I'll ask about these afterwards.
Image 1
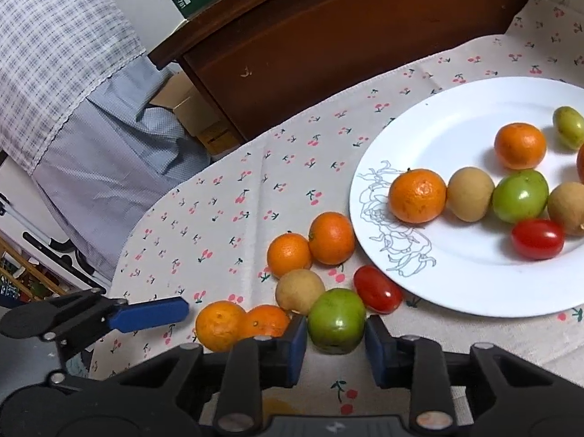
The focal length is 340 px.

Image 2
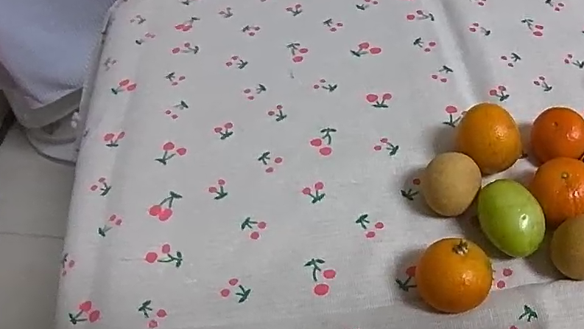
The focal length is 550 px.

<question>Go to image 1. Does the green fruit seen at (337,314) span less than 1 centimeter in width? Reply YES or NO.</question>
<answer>NO</answer>
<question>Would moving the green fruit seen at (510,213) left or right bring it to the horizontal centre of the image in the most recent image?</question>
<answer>left</answer>
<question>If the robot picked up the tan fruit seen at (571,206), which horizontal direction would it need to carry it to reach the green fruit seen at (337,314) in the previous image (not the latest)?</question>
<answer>left</answer>
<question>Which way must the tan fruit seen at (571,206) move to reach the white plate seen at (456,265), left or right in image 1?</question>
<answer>left</answer>
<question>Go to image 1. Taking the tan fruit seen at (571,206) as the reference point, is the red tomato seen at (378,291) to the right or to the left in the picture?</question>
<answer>left</answer>
